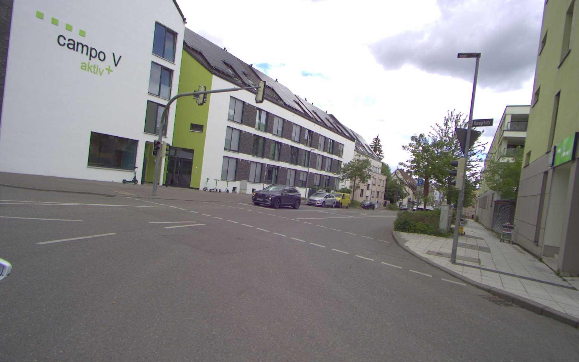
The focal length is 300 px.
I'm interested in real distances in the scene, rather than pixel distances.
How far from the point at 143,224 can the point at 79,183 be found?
1203cm

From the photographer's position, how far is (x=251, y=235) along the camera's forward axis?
27.6 ft

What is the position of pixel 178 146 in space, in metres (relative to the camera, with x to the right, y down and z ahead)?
(-10.30, -3.79, 27.20)

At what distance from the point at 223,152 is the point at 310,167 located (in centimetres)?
1748

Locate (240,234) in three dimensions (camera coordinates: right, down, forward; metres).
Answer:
(-1.43, 1.23, 8.40)

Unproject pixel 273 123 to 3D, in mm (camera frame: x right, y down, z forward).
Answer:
(-2129, -7545, 35717)

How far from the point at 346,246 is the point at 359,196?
50348 mm

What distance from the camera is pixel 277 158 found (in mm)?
37731

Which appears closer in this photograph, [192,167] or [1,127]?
[1,127]

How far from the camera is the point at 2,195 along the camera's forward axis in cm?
939

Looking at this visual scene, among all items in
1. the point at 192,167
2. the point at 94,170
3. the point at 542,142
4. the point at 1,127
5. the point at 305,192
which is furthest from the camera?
the point at 305,192

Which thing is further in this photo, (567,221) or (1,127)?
(1,127)

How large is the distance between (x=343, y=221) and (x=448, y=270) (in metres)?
9.51

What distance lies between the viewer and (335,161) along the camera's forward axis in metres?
51.2

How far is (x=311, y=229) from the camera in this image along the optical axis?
11531 millimetres

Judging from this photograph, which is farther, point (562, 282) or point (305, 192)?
point (305, 192)

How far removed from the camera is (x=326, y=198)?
33113mm

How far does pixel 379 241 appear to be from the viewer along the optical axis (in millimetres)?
11456

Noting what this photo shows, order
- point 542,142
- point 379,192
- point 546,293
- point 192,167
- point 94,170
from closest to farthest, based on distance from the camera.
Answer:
point 546,293 → point 542,142 → point 94,170 → point 192,167 → point 379,192

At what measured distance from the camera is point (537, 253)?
11.7m

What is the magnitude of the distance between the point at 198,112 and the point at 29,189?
54.2ft

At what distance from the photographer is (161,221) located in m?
8.42

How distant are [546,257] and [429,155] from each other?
710 centimetres
